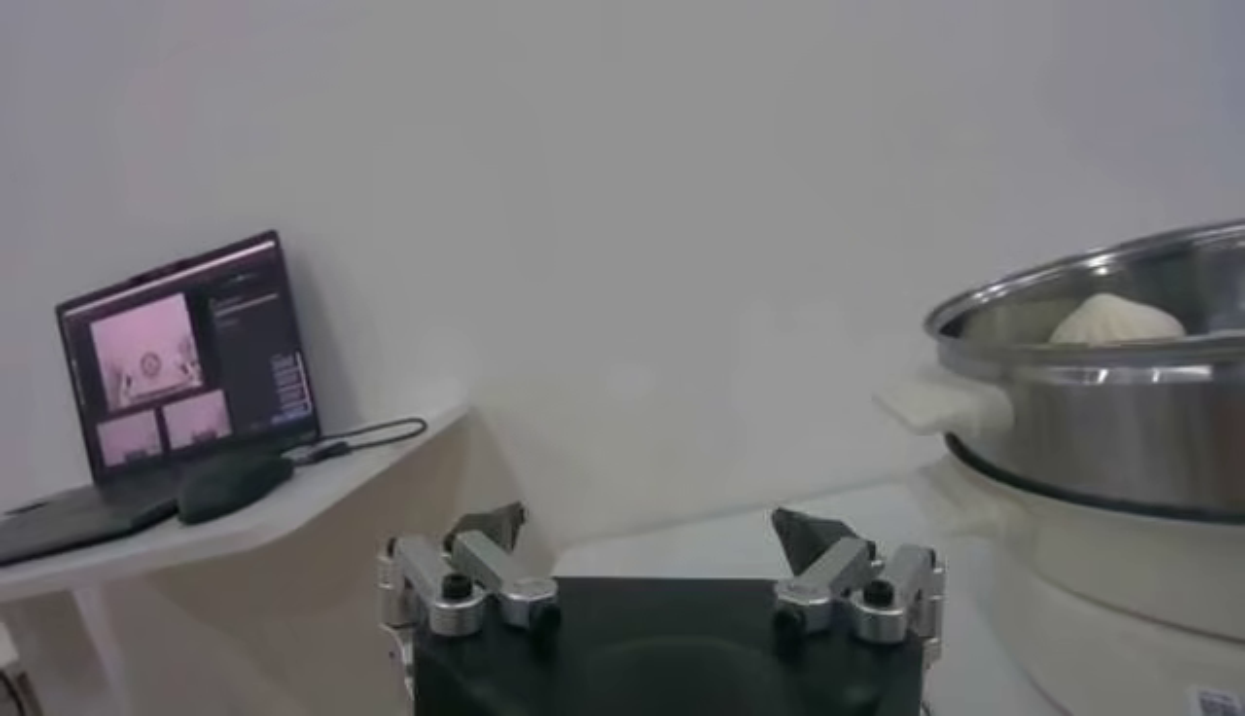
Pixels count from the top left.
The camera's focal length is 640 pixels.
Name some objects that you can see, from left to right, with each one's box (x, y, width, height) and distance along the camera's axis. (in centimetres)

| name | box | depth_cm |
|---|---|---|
| black laptop | [0, 232, 319, 332] | 86.4 |
| black computer mouse | [177, 455, 117, 70] | 52.2 |
| white electric steamer pot | [877, 224, 368, 492] | 26.6 |
| white steamed bun | [1049, 294, 138, 50] | 40.5 |

